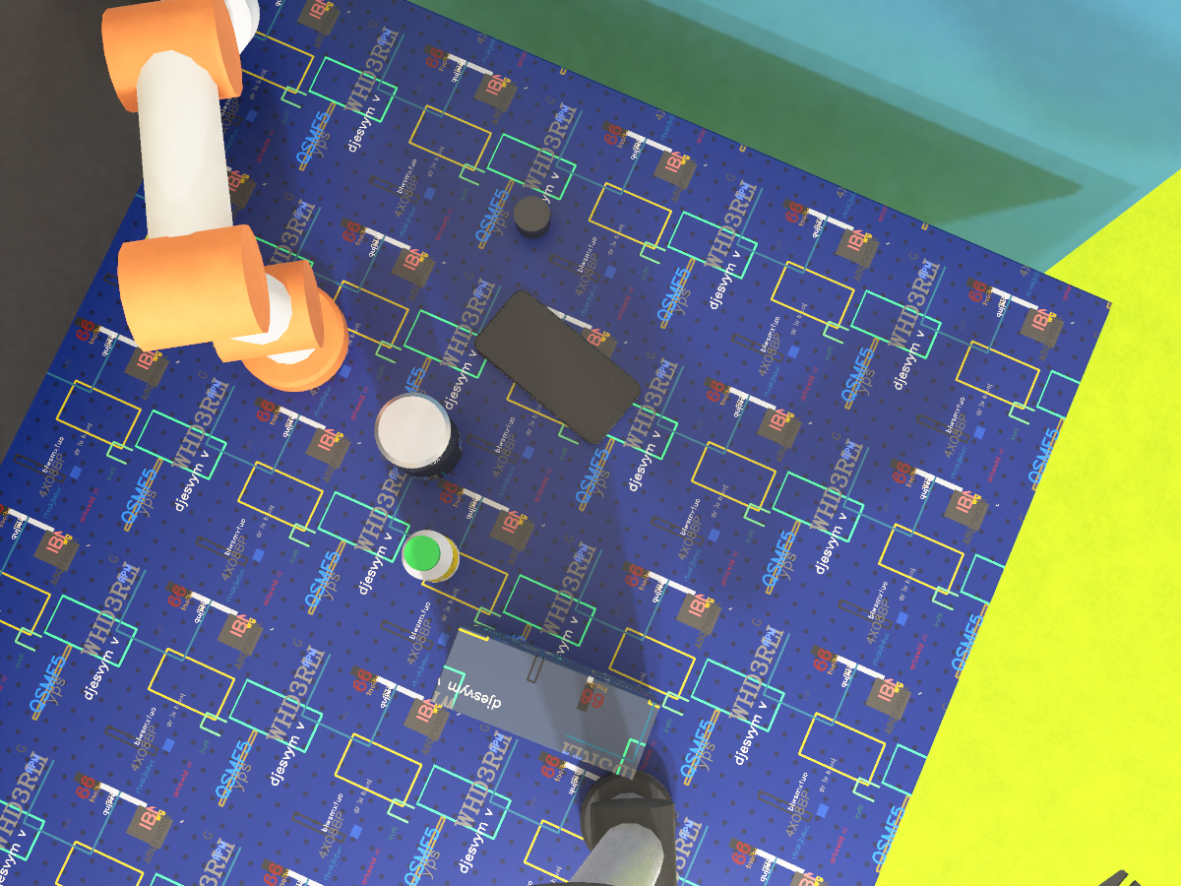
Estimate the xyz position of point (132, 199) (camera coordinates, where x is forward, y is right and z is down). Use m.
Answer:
(1.366, -0.442, -0.235)

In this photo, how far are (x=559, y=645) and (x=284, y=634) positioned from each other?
25.6cm

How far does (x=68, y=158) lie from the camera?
1.212 metres

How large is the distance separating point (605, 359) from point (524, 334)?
0.081 m

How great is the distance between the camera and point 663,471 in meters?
1.335

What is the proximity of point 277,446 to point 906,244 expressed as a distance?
0.632 meters

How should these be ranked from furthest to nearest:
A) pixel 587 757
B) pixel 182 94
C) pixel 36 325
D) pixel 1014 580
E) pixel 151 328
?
pixel 1014 580 > pixel 36 325 > pixel 587 757 > pixel 182 94 > pixel 151 328

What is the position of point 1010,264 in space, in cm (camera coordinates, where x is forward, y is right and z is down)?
(136.0, 40.3, -17.2)

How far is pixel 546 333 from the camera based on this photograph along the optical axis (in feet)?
4.407

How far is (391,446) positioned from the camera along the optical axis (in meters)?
1.216

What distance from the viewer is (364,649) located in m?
1.315

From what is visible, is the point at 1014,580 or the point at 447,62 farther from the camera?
the point at 1014,580

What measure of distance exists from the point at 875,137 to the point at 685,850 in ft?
2.681

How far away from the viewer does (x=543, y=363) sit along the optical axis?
1.340m

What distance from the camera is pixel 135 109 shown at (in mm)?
1084

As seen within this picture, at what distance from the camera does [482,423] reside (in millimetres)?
1341
